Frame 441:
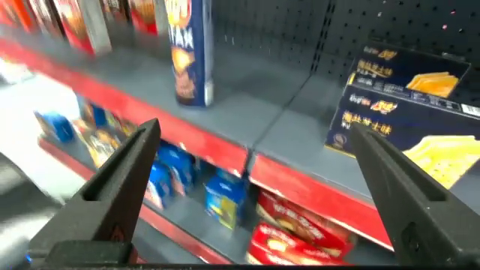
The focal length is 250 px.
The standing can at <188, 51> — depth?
13.0 inches
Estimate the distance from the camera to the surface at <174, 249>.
32.2 inches
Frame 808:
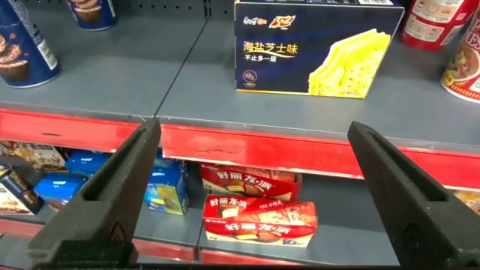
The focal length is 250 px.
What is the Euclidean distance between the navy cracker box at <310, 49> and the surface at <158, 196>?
17.9 inches
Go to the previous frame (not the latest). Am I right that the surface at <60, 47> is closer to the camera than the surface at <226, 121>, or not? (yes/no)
no
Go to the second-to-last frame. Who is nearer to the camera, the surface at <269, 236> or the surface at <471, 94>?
the surface at <471, 94>
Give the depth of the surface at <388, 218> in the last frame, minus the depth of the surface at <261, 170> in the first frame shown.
-9.5 inches
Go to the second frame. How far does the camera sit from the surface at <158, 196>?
21.8 inches
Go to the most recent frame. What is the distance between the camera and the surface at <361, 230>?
22.9 inches
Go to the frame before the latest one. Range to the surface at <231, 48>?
23.4 inches
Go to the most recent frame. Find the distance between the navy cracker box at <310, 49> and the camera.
9.9 inches
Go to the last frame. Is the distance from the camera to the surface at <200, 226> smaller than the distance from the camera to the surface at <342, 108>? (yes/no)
no
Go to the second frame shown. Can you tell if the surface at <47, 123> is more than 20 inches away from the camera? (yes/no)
no
